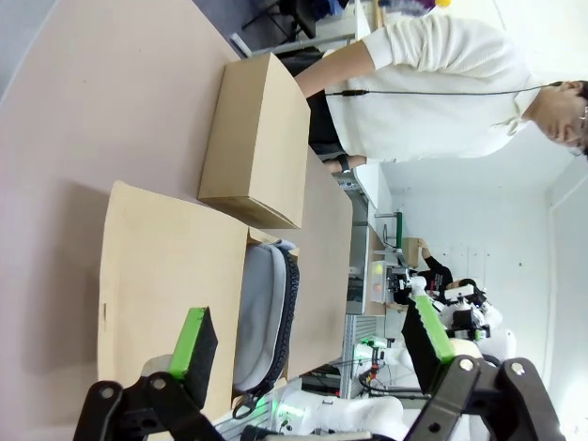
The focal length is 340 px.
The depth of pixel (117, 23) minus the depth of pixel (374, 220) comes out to -1896mm.
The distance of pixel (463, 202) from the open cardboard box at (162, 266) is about 3612mm.
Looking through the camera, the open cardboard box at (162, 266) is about 312mm away.
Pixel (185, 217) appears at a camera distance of 342mm.
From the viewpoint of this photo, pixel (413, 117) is 789mm away.
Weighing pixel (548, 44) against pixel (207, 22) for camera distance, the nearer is pixel (207, 22).
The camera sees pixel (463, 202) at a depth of 3346mm.
